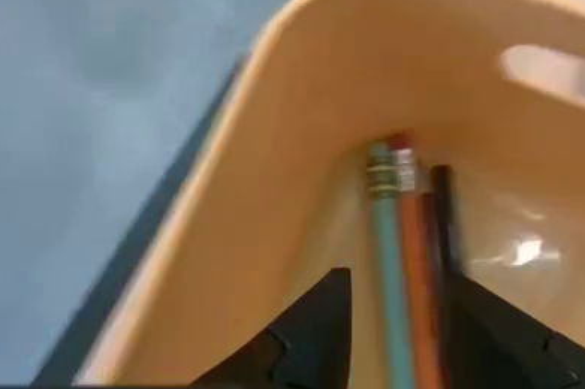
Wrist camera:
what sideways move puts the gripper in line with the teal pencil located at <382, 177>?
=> 0.002 metres left
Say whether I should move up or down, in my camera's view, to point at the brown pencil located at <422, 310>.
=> down
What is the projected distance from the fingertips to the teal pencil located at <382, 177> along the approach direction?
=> 0.057 metres
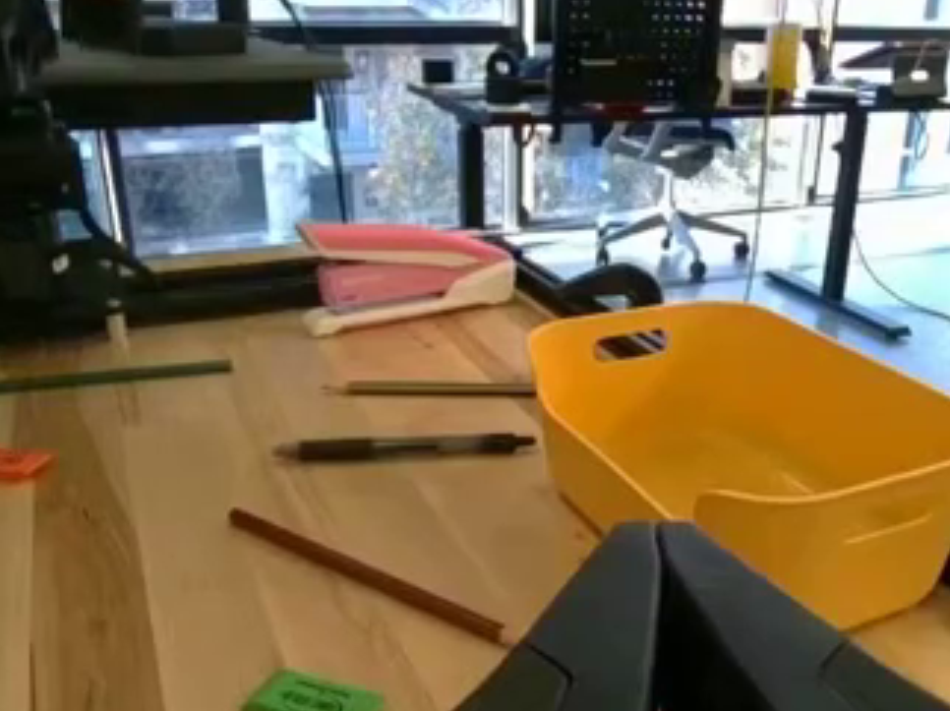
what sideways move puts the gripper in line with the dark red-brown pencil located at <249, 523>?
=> 0.166 metres left
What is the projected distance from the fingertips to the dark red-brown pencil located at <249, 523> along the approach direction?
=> 0.310 metres
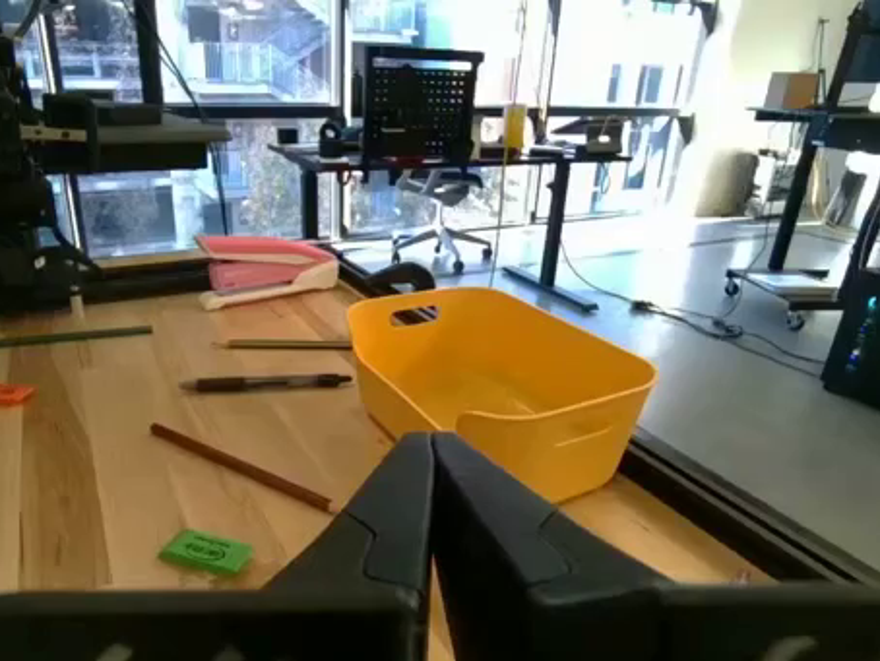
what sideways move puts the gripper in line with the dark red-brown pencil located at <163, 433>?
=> 0.166 metres left
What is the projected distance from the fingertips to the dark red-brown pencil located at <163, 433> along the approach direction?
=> 0.310 metres
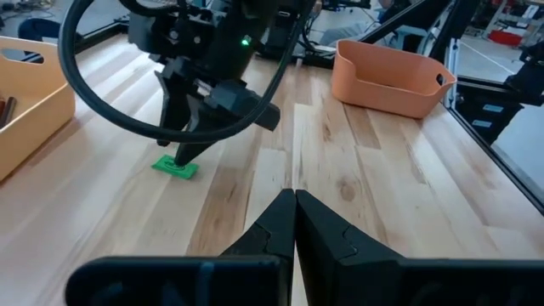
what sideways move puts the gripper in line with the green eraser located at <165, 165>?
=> 0.130 metres left
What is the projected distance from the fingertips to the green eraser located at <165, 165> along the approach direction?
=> 0.183 metres
